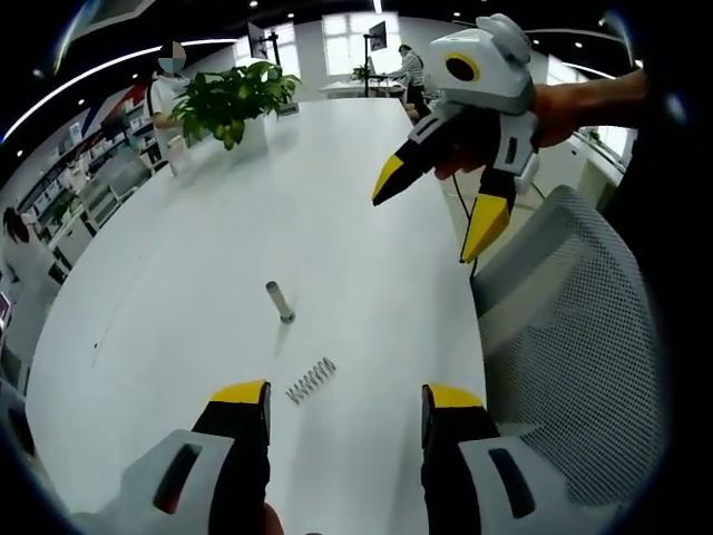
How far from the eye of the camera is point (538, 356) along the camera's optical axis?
19.0 cm

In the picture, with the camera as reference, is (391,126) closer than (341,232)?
No

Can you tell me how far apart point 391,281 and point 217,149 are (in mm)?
946

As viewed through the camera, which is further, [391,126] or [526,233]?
[391,126]

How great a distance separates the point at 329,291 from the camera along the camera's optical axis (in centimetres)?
27.4

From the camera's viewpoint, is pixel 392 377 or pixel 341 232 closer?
pixel 392 377

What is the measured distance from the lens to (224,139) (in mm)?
498

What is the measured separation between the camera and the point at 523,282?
0.713 feet

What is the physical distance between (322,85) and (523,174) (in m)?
5.461

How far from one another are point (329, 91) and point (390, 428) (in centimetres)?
347.5

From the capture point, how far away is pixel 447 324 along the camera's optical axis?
236mm

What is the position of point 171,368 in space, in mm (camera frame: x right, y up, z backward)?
(-219, -110, -210)

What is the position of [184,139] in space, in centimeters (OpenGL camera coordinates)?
(-59.2, 49.0, -57.7)

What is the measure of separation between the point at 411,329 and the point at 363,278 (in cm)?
8.6

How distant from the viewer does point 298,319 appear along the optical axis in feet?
0.827

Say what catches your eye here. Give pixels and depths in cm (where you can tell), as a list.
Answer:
- spring (311, 379): 20.8 cm
- pin (279, 301): 22.4 cm
- grey mesh chair (578, 336)

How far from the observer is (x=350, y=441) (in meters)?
0.168

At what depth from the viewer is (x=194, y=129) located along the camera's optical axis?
48.6cm
